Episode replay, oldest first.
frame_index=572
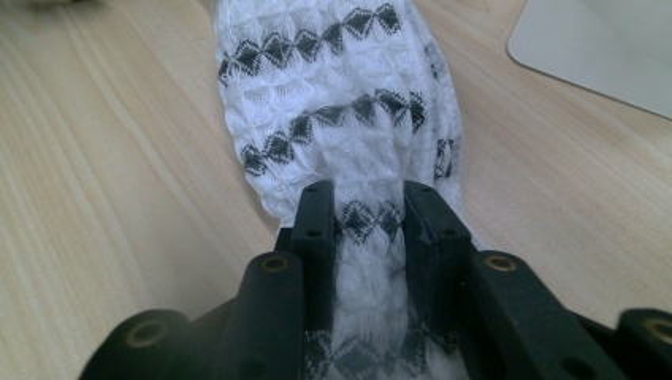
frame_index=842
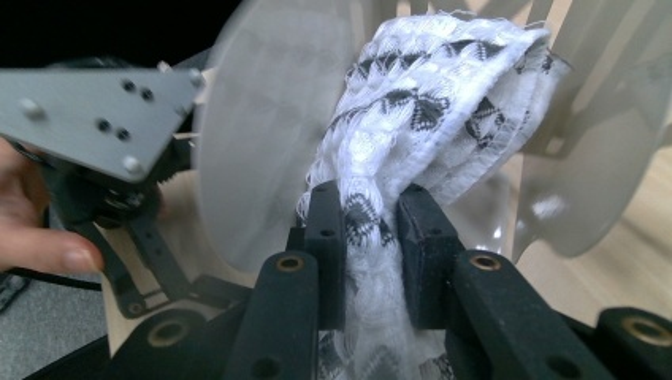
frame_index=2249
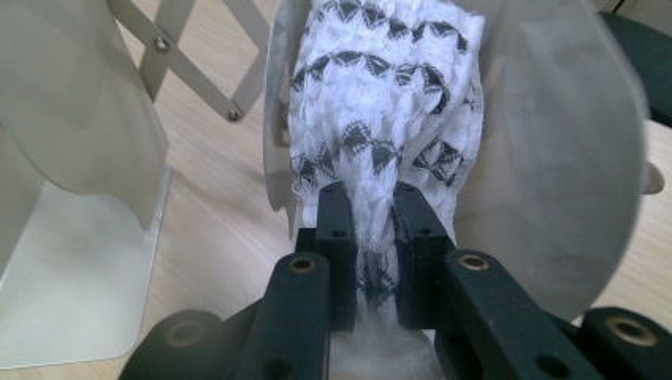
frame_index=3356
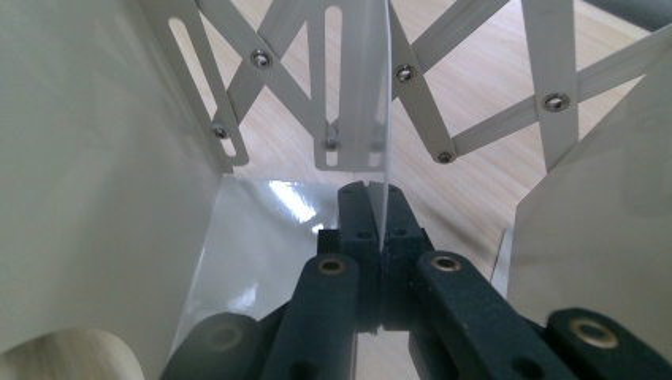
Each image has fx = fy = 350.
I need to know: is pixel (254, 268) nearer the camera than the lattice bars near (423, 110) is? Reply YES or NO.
NO.
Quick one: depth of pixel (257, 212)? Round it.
22 cm.
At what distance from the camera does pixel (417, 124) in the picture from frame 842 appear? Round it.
9 cm.
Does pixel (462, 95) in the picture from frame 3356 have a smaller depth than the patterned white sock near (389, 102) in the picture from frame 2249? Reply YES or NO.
NO.
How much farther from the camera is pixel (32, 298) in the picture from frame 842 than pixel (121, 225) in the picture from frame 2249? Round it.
85 cm.
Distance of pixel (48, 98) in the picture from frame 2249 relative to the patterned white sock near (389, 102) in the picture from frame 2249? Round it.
13 cm.
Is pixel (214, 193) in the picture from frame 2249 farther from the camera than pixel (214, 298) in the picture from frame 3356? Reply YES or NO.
YES.
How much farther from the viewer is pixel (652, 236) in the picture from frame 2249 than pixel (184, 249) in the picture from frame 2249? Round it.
3 cm.
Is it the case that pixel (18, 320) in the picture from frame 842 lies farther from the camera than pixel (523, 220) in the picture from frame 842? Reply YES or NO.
YES.
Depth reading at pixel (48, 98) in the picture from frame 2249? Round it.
13 cm.
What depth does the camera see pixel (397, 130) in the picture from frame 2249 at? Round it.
9 cm.
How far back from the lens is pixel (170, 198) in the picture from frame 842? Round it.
27 cm.
